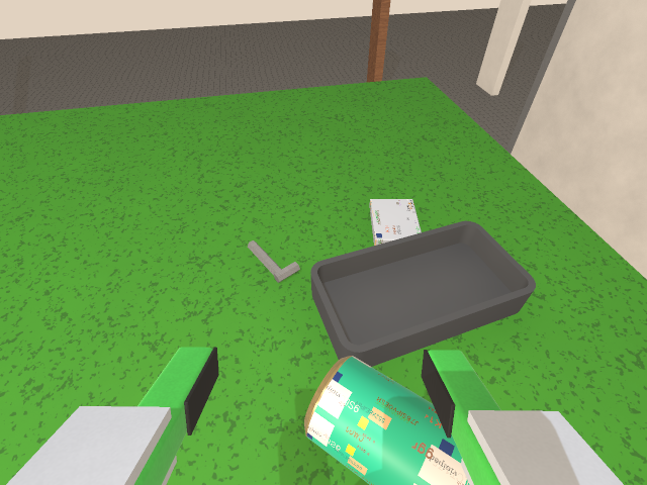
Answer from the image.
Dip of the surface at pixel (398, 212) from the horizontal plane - 0°
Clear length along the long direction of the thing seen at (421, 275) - 5.9 inches
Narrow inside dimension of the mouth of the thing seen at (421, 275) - 2.9 inches
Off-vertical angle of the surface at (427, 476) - 59°
